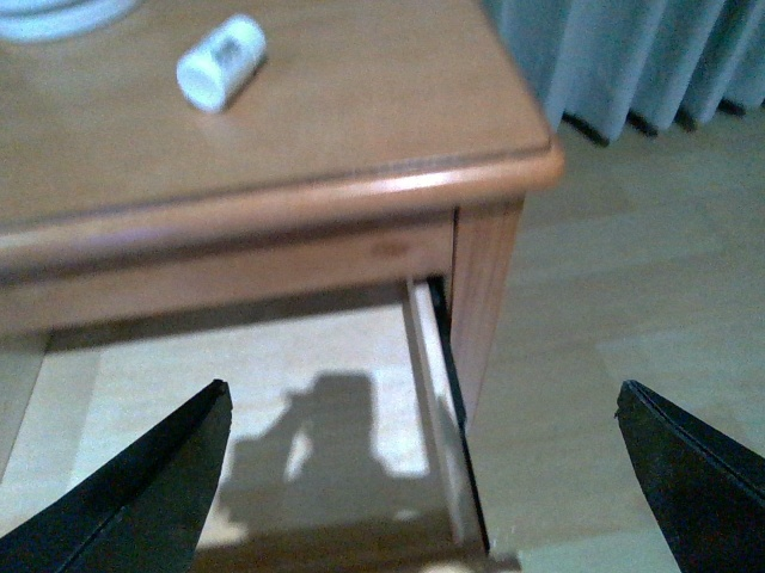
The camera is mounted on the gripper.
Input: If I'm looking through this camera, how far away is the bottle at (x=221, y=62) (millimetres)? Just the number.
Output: 259
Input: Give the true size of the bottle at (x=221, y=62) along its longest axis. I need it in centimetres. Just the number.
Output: 6.4
